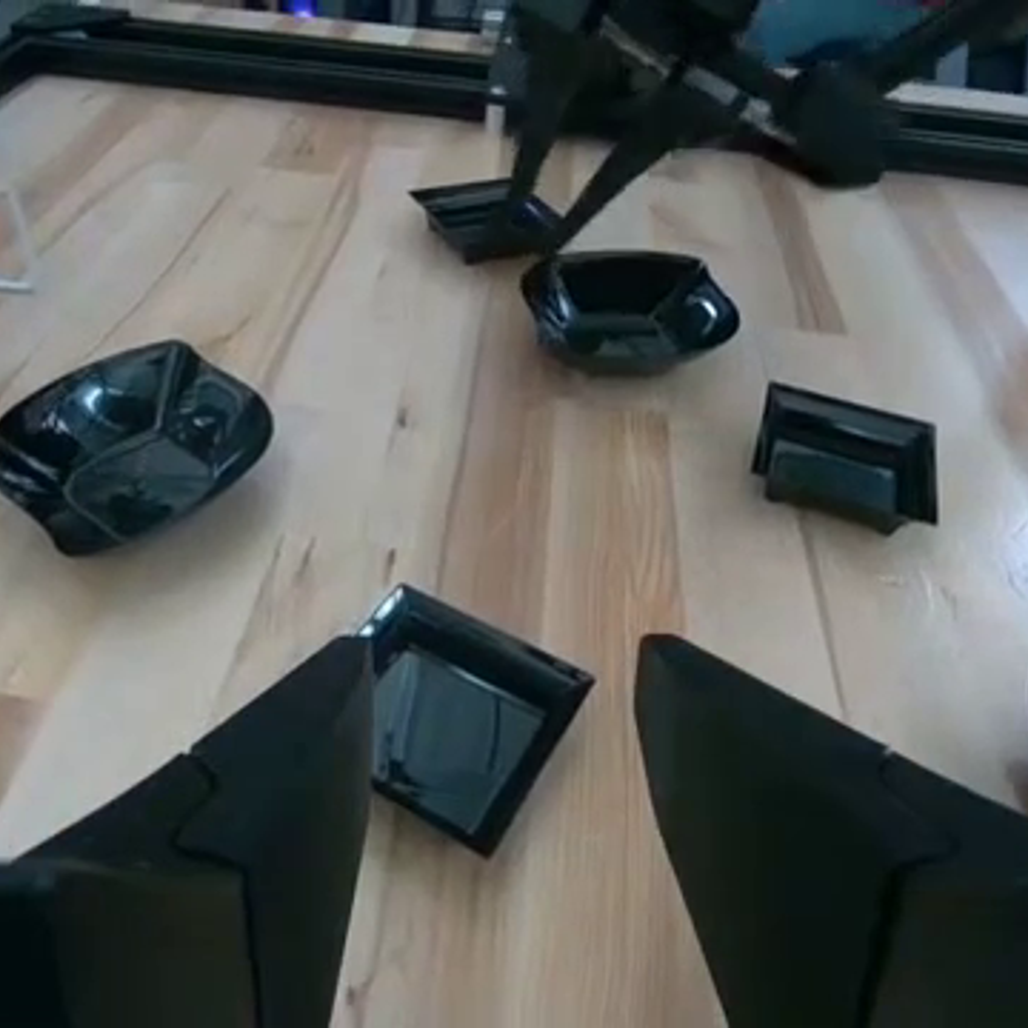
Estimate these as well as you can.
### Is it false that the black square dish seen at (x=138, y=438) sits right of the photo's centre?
Yes

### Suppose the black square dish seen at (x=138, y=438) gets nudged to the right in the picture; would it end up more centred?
Yes

